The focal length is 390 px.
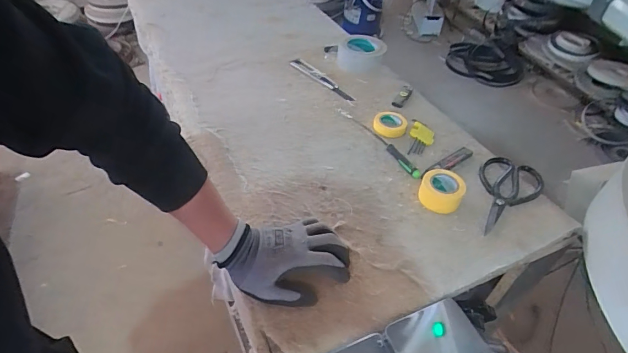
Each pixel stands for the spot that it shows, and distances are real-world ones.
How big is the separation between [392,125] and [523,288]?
0.381 m

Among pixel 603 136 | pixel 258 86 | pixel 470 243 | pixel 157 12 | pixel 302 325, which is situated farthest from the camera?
pixel 603 136

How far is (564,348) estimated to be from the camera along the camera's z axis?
1.319 m

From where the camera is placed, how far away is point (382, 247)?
1.838ft

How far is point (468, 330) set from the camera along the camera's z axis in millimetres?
747

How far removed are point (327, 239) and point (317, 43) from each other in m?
0.676

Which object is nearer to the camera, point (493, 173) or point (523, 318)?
point (493, 173)

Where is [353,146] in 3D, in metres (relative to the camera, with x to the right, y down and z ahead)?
(0.073, -0.056, 0.724)

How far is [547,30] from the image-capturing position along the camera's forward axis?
241.6 cm

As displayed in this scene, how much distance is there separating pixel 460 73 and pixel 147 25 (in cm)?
222.1

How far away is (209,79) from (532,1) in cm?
233.2

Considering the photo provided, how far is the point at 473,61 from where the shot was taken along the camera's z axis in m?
2.612

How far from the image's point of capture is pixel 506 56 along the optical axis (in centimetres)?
257.7

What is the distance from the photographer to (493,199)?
634 millimetres

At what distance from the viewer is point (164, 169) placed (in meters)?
0.435

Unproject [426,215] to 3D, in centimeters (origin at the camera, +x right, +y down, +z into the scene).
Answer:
(17.7, 6.0, 61.3)

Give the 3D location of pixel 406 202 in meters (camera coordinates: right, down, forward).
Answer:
(0.149, 0.041, 0.626)

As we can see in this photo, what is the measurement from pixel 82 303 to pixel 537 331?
1.695 meters

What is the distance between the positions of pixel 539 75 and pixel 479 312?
247.3cm

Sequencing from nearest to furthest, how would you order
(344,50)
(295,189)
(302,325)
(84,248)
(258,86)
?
(302,325) < (295,189) < (258,86) < (344,50) < (84,248)

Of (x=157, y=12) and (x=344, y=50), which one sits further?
(x=157, y=12)

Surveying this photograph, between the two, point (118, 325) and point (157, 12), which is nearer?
point (157, 12)

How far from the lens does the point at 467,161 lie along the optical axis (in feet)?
2.310
